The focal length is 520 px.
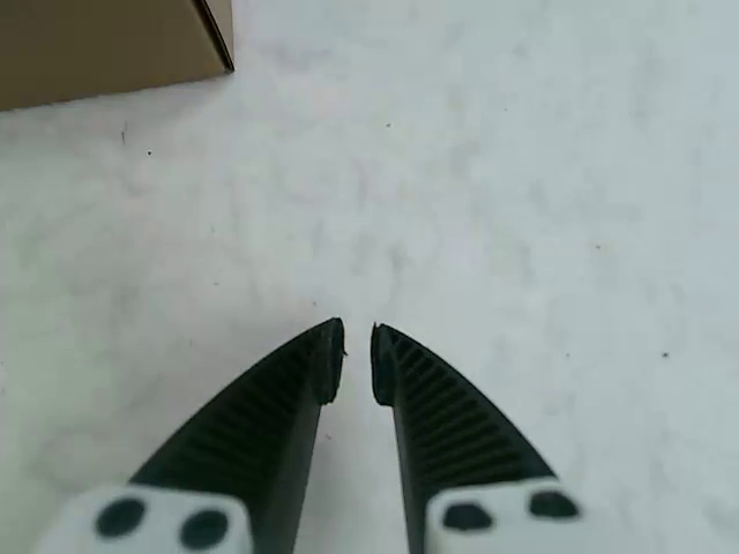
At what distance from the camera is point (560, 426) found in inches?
6.11

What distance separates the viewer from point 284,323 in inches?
6.62

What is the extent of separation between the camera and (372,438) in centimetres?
15.7

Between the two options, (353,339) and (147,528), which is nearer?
(147,528)

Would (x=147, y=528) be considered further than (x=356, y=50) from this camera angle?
No

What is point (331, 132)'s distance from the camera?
188 millimetres

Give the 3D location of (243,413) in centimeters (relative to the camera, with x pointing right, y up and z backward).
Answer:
(-2.5, -2.6, -9.8)

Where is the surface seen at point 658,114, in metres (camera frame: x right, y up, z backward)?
(0.099, 0.057, -0.184)

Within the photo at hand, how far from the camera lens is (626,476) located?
0.150 metres

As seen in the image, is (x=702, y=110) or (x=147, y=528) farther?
(x=702, y=110)

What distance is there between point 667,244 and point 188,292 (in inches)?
6.21

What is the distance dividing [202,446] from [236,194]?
0.366 ft

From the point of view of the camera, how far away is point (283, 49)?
0.656 ft

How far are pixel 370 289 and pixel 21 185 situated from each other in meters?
0.132

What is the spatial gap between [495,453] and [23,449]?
0.149m

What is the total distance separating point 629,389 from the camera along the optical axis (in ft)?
0.516

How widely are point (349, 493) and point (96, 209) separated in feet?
0.422

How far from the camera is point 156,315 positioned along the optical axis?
0.559 ft

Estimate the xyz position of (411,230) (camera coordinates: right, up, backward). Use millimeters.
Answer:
(11, 16, -176)

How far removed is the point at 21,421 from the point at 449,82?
0.601 ft

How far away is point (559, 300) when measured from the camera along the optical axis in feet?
0.546
